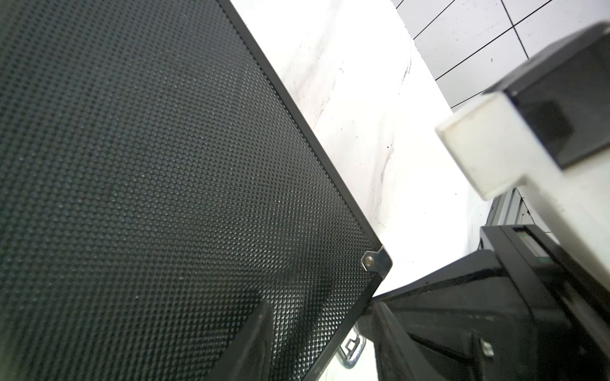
From the spot at pixel column 64, row 30, how far is the spot at pixel column 399, row 234, in m?
about 0.258 m
Tell me the distance from the camera to the spot at pixel column 220, row 153. (in m)
about 0.097 m
How long would a straight line from the spot at pixel column 165, row 131 to the spot at pixel column 339, row 168 be, in m?
about 0.147 m
How far into the scene is the spot at pixel column 165, row 131, counting from the camera, in m?
about 0.085 m
Between the spot at pixel column 423, row 117 and the spot at pixel column 220, row 153, how far is it, in m?
about 0.290 m
Quick one: depth of the spot at pixel column 399, row 234, in m?
about 0.231 m
Is the distance from the camera to the spot at pixel column 64, row 30 smaller than the distance from the camera to the spot at pixel column 384, row 206? Yes or no?
yes
